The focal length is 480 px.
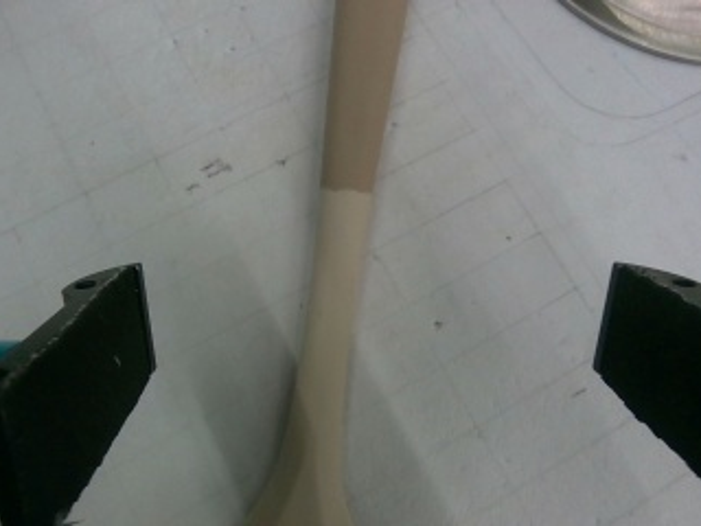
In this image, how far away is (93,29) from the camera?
0.15m

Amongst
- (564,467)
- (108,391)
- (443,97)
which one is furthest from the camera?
(443,97)

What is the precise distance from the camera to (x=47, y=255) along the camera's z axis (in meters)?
0.14

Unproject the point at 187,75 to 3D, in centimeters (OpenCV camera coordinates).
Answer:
(-5.4, -6.2, 15.4)

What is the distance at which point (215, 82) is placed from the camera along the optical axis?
0.15 metres

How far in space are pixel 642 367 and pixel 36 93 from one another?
182 millimetres

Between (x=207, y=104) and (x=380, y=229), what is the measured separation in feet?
0.23

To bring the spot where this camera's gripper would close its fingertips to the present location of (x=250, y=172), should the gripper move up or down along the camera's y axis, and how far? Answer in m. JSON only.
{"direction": "up", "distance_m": 0.035}

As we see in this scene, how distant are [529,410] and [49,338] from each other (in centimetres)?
12.5

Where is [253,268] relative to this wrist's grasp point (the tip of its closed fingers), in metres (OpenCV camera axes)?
(-0.032, -0.005, 0.030)

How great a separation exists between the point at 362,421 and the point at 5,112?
15.0 centimetres

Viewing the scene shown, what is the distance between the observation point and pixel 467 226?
0.15 meters

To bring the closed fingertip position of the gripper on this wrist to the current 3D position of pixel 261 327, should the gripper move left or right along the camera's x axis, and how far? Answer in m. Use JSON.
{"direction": "left", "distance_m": 0.028}

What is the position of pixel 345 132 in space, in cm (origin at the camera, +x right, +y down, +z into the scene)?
(-0.2, -4.1, 15.1)

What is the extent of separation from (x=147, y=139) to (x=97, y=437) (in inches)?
4.19

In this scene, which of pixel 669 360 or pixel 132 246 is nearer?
pixel 669 360

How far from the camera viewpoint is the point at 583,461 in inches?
5.46

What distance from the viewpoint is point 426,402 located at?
0.14 metres

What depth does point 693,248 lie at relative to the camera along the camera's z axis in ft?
0.50

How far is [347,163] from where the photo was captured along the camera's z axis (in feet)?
0.49

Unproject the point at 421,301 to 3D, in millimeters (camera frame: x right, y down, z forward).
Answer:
(21, 12, 145)

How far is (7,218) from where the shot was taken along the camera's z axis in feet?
0.46

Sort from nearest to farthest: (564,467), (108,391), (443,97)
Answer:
(108,391)
(564,467)
(443,97)

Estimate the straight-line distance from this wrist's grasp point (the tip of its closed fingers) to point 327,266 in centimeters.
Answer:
3.4

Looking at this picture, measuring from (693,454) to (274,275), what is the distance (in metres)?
0.10

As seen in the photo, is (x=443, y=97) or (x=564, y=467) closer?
(x=564, y=467)
